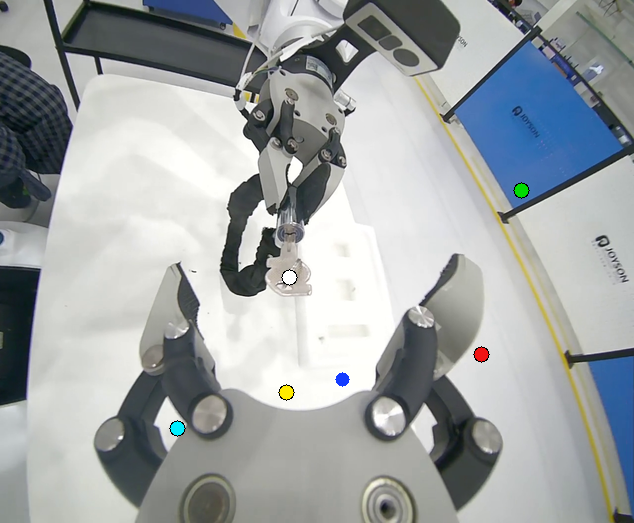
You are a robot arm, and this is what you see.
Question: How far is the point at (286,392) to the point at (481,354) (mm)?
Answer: 1668 millimeters.

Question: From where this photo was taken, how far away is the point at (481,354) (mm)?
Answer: 1484 millimeters.

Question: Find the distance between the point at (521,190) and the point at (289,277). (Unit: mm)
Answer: 3002 millimeters.

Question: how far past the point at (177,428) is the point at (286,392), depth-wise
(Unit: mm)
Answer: 77 millimeters.

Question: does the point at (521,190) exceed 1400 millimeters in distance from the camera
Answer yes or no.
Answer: Yes.

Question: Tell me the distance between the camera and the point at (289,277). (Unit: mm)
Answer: 145 millimeters.

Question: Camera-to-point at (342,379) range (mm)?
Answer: 441 millimeters.

